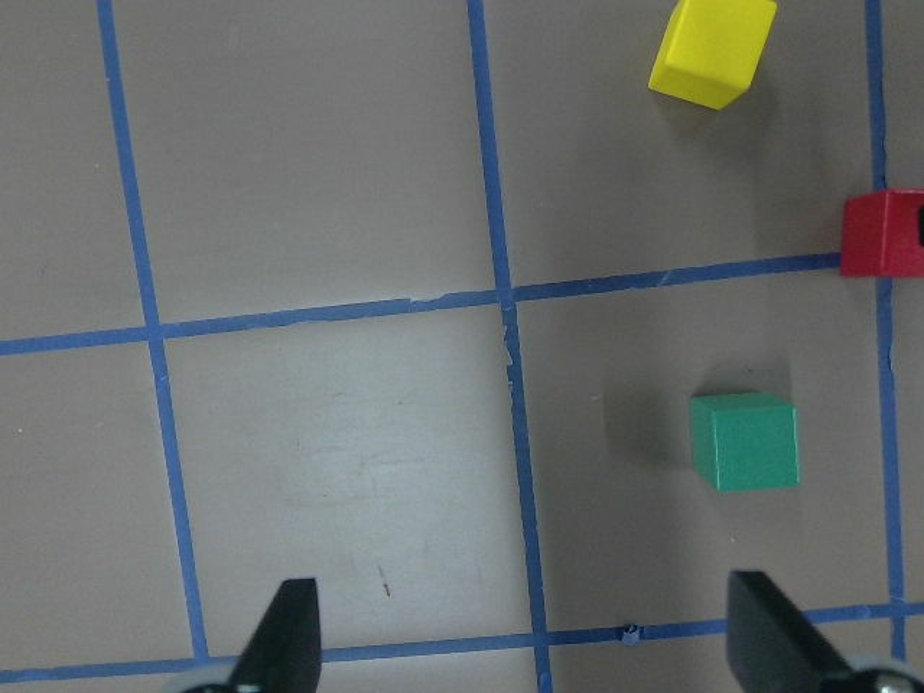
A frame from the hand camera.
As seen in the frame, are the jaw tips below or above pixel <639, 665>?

above

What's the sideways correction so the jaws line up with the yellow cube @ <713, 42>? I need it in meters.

right 0.124 meters

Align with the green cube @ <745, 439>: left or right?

right

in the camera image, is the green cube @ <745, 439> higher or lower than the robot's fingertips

higher

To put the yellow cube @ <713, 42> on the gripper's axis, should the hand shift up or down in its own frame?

up

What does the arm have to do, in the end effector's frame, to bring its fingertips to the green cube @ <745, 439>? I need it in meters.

right 0.151 meters, down 0.022 meters, forward 0.235 meters

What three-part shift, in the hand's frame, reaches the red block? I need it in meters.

right 0.224 meters, up 0.104 meters, forward 0.235 meters

